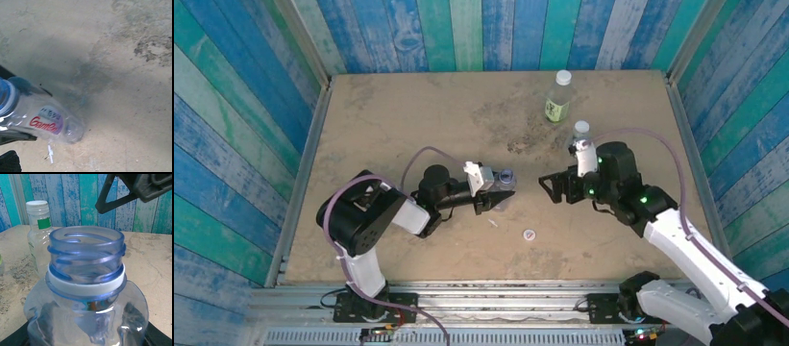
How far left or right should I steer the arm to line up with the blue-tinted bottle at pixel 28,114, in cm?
Left 6 cm.
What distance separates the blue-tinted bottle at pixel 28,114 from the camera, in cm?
16 cm.
